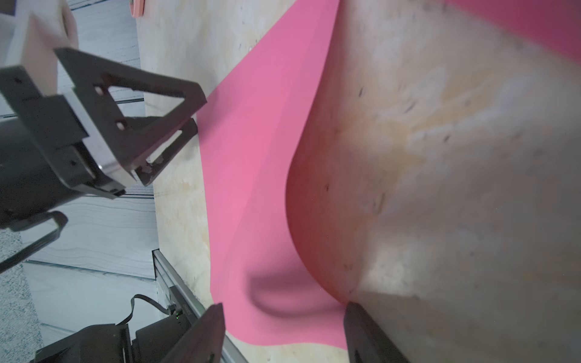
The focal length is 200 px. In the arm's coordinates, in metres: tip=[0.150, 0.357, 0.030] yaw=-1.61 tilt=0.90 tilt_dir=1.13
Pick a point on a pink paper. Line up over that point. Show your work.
Pink paper: pixel (279, 309)
Going straight down, the gripper lands at: (314, 291)
Error right in the picture ≈ -0.027 m
Error up in the picture ≈ -0.025 m
Picture right, in the arm's axes = (cos(yaw), sin(yaw)) = (cos(-1.61), sin(-1.61)) = (-0.039, -0.999)
Picture up, in the arm's axes = (-sin(yaw), cos(yaw)) = (0.999, -0.039)
Move = error right × picture right + error up × picture up = -0.027 × (-0.039, -0.999) + (-0.025) × (0.999, -0.039) = (-0.024, 0.028) m
New position = tip + move = (0.150, 0.357) + (-0.024, 0.028) = (0.126, 0.385) m
Length of the move = √((-0.024)² + 0.028²) = 0.037 m
Already lined up (within 0.02 m)? 0.037 ≥ 0.02, so no
